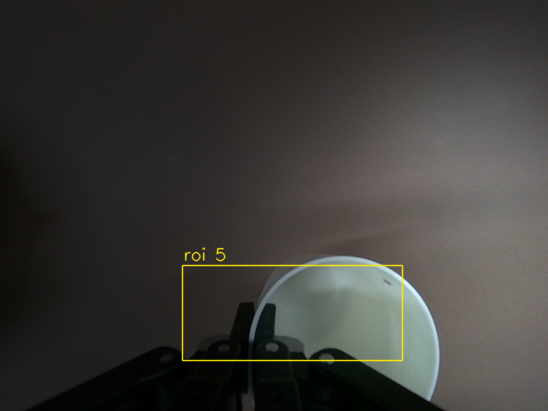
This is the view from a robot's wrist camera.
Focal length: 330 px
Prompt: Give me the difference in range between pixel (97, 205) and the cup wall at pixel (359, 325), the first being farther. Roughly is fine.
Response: 101 mm

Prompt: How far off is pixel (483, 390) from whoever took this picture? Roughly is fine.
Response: 300 mm

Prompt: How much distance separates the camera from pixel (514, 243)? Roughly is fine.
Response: 294 mm

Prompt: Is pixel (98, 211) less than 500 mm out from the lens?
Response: yes

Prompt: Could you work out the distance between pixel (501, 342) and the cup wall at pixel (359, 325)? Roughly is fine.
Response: 198 mm

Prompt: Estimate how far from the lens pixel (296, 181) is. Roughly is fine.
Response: 290 mm

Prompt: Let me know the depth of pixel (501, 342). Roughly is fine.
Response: 298 mm

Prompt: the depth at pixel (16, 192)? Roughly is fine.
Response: 289 mm

